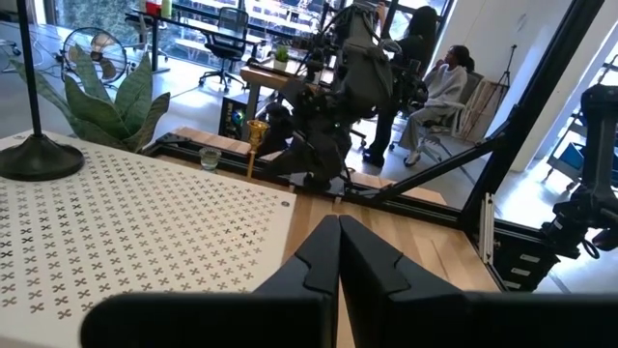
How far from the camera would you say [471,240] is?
2.345ft

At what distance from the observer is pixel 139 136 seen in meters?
0.421

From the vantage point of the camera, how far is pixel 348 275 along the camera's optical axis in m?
0.087

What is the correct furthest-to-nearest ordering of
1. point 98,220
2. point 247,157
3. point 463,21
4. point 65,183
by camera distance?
point 463,21 → point 247,157 → point 65,183 → point 98,220

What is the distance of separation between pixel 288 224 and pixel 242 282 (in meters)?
0.094

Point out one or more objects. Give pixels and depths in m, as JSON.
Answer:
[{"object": "table", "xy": [386, 250], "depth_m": 0.077}]

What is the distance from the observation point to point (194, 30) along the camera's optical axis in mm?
4290

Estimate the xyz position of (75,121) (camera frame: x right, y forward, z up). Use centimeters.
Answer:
(-28.7, 37.7, 6.8)

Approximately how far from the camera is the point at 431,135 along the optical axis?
12.097ft

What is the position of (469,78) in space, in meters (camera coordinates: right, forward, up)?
(1.833, 3.589, 1.140)

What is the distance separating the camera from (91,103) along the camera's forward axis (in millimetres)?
363

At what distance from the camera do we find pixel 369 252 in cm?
7.6

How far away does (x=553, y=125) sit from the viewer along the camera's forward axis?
421.4 centimetres

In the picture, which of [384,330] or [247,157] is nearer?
[384,330]

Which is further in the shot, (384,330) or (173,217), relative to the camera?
(173,217)

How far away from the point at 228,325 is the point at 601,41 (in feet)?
17.776

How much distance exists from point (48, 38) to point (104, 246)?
4.966 meters

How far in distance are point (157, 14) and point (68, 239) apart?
14.113 ft
